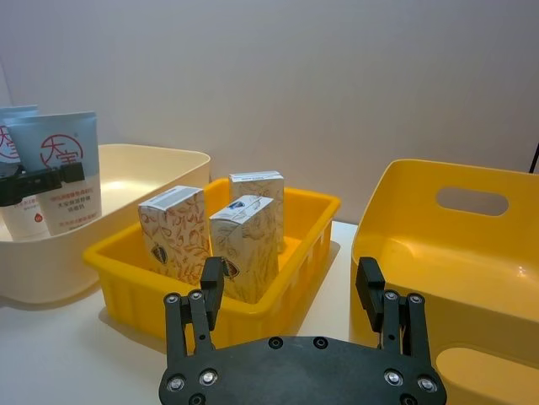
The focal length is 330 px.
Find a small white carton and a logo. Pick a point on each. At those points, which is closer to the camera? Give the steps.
Small white carton: at (242, 228), depth ≈ 27.5 cm
Logo: at (61, 149), depth ≈ 33.5 cm
Depths: 27.5 < 33.5
Closer: small white carton
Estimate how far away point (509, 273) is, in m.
0.39
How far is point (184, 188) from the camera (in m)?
0.35
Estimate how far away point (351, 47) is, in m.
0.43
